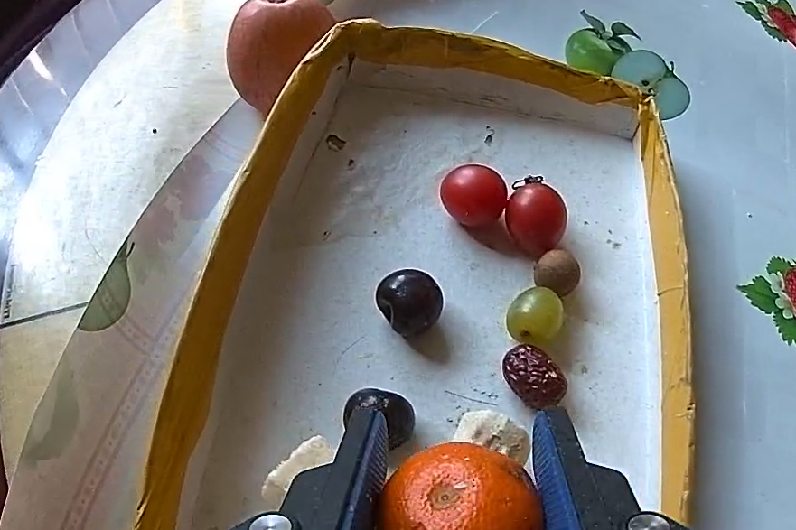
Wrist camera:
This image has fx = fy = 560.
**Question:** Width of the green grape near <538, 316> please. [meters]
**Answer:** Side to side, the width of the green grape near <538, 316> is about 0.025 meters.

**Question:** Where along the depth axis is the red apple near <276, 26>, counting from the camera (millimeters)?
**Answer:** From the viewpoint of this photo, the red apple near <276, 26> is 266 millimeters away.

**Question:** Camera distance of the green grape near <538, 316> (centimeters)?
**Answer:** The estimated depth of the green grape near <538, 316> from the camera is 23.3 centimeters.

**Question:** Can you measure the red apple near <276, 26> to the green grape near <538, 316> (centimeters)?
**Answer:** Straight-line distance, the red apple near <276, 26> to the green grape near <538, 316>: 20.2 centimeters.

